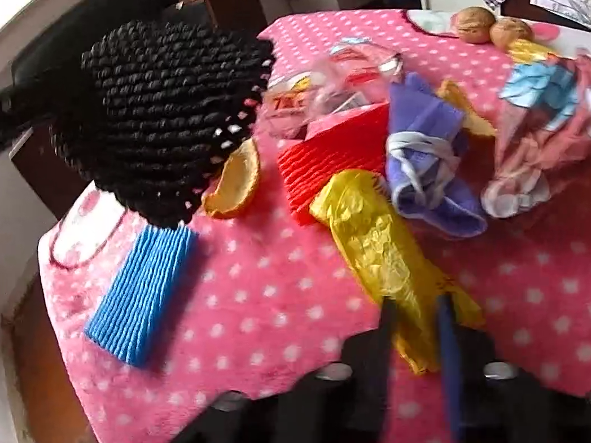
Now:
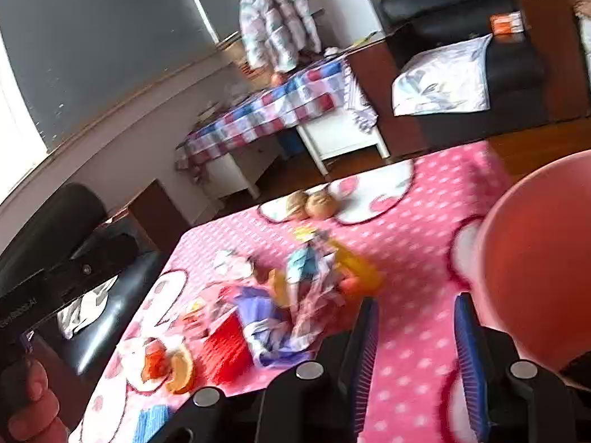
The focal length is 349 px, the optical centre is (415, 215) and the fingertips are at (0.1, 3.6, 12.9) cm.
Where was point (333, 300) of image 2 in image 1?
out of view
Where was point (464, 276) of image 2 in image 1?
out of view
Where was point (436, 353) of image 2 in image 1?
out of view
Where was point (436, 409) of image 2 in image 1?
out of view
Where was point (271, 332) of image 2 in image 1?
[438, 161]
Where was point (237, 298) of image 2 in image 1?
[394, 89]
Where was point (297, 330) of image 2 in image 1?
[507, 181]
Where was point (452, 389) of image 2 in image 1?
out of view
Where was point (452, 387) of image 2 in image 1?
out of view
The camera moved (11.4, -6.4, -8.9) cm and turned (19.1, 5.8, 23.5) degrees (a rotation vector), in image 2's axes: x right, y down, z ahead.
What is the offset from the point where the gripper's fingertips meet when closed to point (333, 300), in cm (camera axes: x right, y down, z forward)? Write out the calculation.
Match in image 1: out of view, so can't triangulate
Depth ≈ 22.6 cm
Right of the camera ≈ -5.5 cm
Down from the camera ≈ 5.7 cm
From the fingertips = (right, down, depth) − fingertips = (-5.5, 5.7, 22.6) − (0.1, 3.6, 12.9) = (-5.6, 2.1, 9.7) cm
Between the fingers? no
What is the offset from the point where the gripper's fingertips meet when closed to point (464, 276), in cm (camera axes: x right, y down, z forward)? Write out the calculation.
Match in image 1: out of view, so can't triangulate
Depth ≈ 24.3 cm
Right of the camera = (x − centre x) × depth / focal length = (464 − 415) × 24.3 / 349 = 3.4 cm
Down from the camera = (y − centre y) × depth / focal length = (276 − 215) × 24.3 / 349 = 4.2 cm
From the fingertips = (right, down, depth) − fingertips = (3.4, 4.2, 24.3) − (0.1, 3.6, 12.9) = (3.3, 0.6, 11.4) cm
Between the fingers? no
